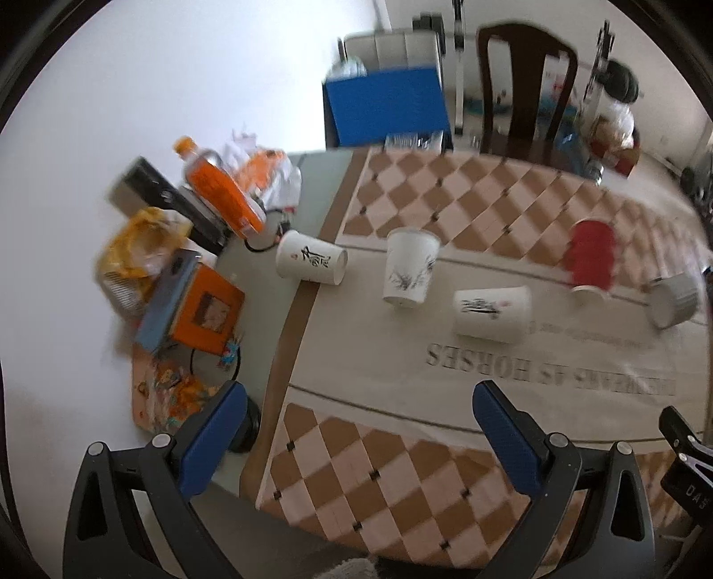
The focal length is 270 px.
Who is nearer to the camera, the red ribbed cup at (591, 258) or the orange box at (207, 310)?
the red ribbed cup

